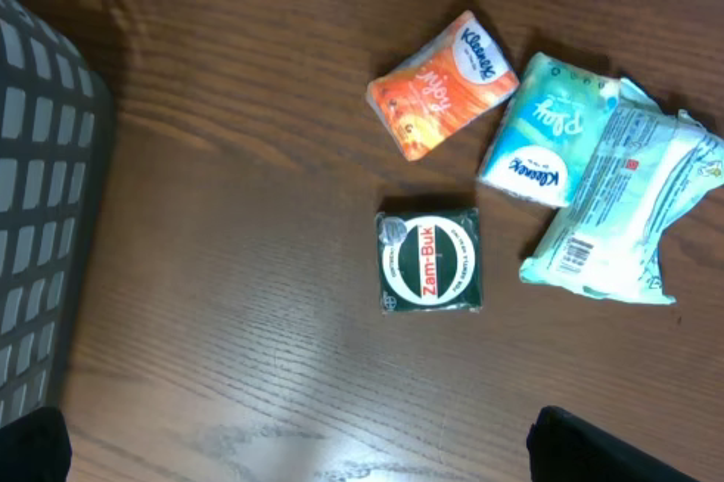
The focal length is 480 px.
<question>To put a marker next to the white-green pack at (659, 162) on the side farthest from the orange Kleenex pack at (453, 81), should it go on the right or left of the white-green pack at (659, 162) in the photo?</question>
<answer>Right.</answer>
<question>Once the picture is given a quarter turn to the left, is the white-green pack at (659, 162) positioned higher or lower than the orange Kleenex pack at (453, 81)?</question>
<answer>Higher.</answer>
